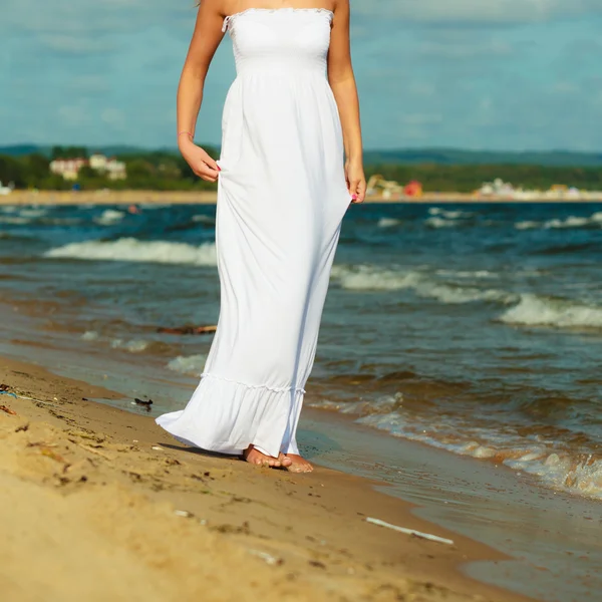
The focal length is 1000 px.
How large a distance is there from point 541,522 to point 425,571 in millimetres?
1241

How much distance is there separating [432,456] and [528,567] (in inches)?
85.6

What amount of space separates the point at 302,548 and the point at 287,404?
130 centimetres

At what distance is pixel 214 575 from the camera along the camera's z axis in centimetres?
244

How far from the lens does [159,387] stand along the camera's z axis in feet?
23.4

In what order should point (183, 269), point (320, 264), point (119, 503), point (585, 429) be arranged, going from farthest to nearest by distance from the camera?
point (183, 269) > point (585, 429) > point (320, 264) > point (119, 503)

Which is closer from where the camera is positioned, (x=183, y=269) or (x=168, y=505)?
(x=168, y=505)

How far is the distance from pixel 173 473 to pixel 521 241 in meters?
26.6

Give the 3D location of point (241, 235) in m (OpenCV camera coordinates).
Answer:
(-0.24, -0.26, 4.00)

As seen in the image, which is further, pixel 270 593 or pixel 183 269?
pixel 183 269

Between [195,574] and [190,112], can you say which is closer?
[195,574]

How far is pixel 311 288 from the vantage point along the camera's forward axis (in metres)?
4.07

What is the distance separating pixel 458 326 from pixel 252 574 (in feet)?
26.8

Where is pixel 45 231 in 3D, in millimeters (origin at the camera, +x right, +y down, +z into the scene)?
(-10998, -3004, 43156)

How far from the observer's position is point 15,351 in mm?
8422

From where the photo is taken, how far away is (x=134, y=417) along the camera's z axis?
554 cm

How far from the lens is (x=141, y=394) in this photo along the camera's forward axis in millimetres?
6785

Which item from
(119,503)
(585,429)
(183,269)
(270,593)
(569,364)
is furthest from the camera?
(183,269)

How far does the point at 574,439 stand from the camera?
575 cm

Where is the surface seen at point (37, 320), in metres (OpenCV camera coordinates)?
(-2.87, 0.21, 10.91)

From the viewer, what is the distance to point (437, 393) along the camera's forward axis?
6980 millimetres

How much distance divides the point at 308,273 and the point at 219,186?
0.51 m

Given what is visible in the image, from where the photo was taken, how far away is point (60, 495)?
287 cm
